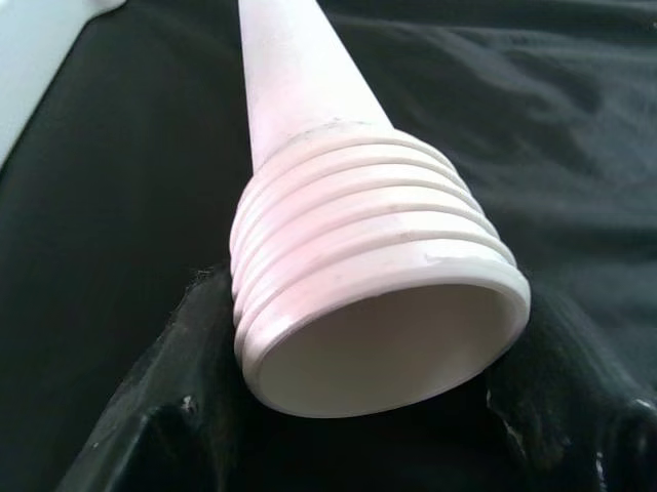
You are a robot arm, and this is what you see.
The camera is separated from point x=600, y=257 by 11.2 cm.
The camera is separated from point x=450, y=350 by 7.3 cm.
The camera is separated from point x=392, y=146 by 6.8 cm.
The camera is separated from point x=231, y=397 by 6.4 cm.
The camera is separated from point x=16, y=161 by 15.4 cm.
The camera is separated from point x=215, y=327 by 6.3 cm.
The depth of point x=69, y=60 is 20.5 cm.
